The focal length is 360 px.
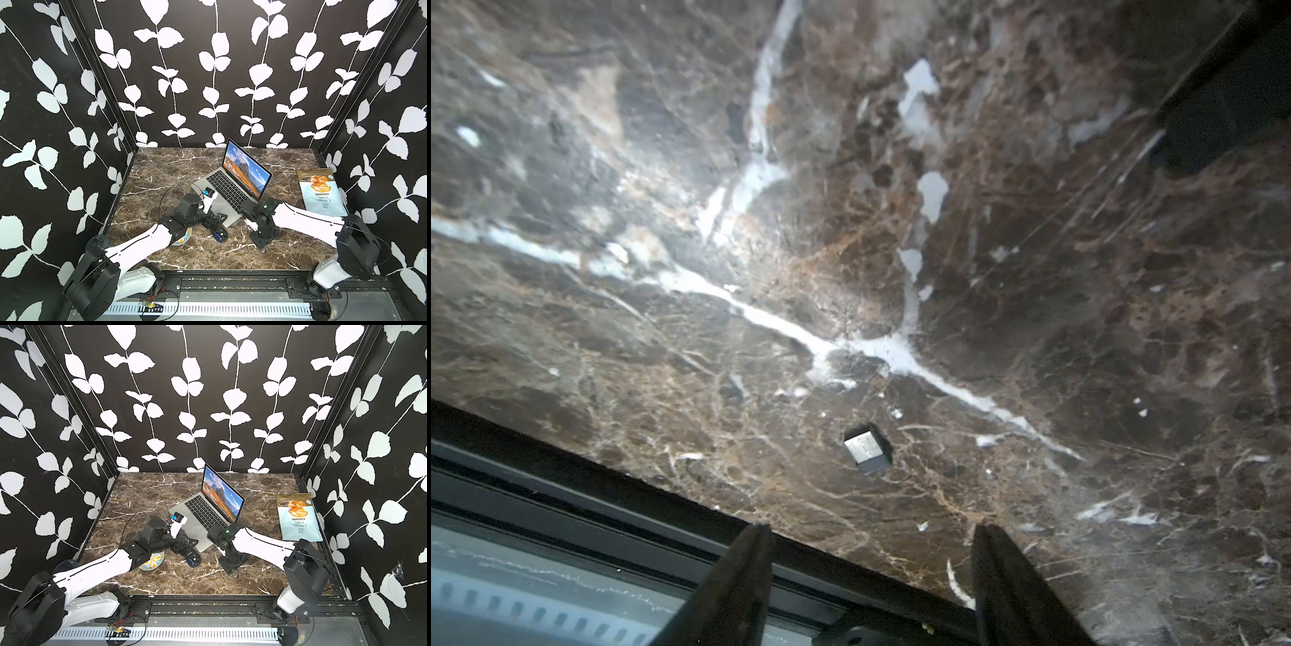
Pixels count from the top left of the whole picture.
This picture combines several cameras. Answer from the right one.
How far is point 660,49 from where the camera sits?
8.8 centimetres

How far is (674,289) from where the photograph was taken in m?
0.12

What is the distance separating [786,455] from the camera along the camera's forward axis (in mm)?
152

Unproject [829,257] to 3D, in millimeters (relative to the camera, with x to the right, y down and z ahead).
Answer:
(-10, -18, 112)

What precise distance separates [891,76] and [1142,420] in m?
0.15

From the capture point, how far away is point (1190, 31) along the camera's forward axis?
86 mm

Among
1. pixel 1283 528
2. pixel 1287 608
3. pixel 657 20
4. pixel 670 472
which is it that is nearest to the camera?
pixel 657 20

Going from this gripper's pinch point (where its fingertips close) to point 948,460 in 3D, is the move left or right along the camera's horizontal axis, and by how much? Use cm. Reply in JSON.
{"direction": "right", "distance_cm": 3.6}

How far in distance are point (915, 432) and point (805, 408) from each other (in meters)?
0.05

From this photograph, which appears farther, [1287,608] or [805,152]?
[1287,608]

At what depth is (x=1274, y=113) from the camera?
90mm

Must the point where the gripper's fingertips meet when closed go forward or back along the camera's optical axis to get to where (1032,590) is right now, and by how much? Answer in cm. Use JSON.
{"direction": "back", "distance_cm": 2.7}

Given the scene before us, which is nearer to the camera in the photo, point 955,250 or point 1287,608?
point 955,250

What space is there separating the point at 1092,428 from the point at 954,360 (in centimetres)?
7.1

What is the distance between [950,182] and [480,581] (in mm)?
279

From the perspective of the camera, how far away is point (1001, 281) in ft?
0.38

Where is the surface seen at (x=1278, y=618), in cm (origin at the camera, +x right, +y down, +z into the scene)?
(28.3, 18.6, 23.3)

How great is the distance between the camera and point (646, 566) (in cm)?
18.6

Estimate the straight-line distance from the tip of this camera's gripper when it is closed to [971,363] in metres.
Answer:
0.07

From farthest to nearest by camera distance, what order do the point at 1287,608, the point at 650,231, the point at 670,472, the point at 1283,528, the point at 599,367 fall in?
the point at 1287,608 > the point at 1283,528 > the point at 670,472 > the point at 599,367 > the point at 650,231

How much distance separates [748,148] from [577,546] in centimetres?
20.0

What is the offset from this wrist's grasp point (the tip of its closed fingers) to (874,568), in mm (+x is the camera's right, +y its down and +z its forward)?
(4, 72, 100)

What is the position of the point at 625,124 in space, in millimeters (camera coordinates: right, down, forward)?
(-60, -47, 94)

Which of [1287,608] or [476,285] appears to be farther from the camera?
[1287,608]

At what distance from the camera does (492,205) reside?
10.4cm

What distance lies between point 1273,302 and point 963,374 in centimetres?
10.7

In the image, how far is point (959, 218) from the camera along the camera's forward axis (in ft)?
0.35
